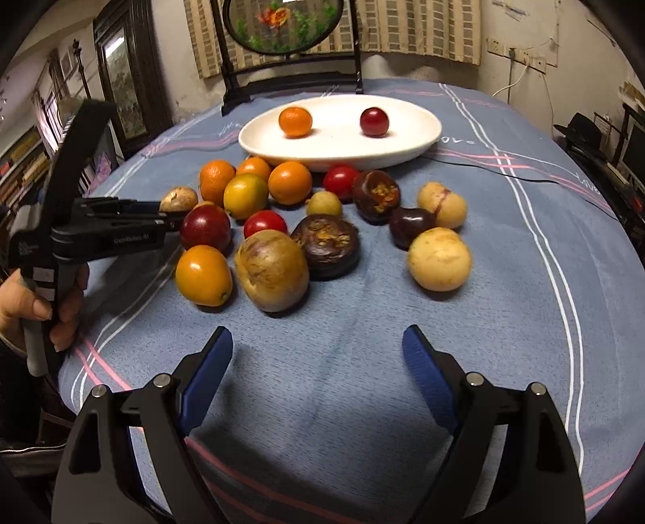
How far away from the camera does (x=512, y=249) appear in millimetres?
149

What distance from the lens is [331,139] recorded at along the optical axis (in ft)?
0.943

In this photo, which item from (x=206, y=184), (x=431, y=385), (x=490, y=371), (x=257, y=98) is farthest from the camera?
(x=257, y=98)

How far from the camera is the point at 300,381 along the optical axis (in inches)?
4.42

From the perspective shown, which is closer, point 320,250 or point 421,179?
point 320,250

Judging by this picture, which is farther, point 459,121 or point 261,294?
point 459,121

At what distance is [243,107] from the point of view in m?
0.503

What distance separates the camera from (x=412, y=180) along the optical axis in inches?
8.43

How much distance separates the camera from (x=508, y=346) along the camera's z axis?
0.104 meters

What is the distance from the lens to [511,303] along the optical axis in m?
0.121

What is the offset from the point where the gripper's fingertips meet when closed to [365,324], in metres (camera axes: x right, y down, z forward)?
(0.024, -0.003, 0.002)

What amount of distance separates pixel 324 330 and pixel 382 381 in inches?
1.66

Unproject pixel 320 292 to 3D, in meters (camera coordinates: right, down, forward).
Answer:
(0.000, 0.018, 0.148)

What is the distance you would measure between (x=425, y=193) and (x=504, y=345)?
11.5 cm

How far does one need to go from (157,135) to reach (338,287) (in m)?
1.741

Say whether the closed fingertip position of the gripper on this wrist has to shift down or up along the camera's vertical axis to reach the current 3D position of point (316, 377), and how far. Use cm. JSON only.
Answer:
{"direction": "down", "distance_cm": 2.0}

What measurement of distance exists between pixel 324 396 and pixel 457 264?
0.310 ft

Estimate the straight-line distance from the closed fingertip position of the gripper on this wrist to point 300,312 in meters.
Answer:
0.019

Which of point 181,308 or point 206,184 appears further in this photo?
point 206,184

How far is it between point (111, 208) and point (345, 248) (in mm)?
209

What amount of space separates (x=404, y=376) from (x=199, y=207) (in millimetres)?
174

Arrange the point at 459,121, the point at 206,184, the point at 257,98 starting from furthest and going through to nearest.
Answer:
the point at 257,98 → the point at 459,121 → the point at 206,184

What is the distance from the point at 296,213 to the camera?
20.3 cm

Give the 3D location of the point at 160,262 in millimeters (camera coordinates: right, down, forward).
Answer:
(-141, -1, 187)

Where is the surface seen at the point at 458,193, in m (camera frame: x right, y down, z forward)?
(0.128, -0.064, 0.196)

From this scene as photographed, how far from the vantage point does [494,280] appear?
0.441 ft

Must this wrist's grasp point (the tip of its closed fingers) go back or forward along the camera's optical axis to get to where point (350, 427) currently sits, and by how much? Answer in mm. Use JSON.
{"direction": "back", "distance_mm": 36}
